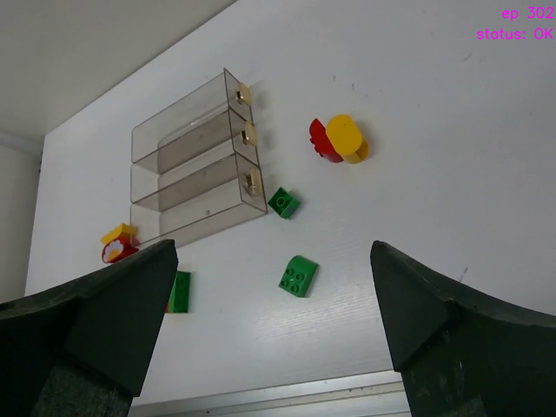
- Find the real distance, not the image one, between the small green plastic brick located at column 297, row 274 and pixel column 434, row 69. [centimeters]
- 31.9 centimeters.
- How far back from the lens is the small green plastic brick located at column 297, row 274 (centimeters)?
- 43.5 centimeters.
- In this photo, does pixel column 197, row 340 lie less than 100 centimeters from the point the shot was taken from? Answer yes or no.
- Yes.
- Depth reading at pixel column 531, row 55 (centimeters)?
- 38.7 centimeters.
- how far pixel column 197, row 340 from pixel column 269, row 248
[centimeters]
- 17.7 centimeters.
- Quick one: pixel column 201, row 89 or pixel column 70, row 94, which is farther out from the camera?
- Pixel column 70, row 94.
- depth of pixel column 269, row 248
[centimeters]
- 48.5 centimeters.
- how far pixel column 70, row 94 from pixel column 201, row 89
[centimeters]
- 48.5 centimeters.
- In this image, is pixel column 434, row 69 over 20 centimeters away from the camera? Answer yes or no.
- Yes.
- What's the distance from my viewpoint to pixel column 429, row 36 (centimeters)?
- 45.6 centimeters.
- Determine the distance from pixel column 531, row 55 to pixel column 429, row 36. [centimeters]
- 12.4 centimeters.
